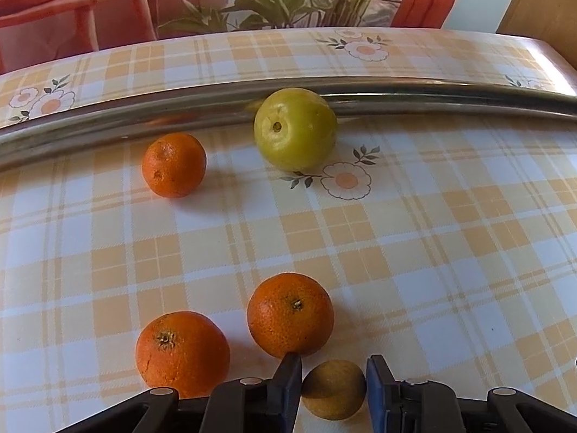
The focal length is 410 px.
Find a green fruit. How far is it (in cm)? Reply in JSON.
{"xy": [295, 123], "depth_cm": 20.6}
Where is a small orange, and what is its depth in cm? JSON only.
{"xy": [174, 162], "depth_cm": 19.4}
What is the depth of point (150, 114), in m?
0.214
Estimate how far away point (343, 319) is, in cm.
19.8
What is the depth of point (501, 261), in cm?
23.3
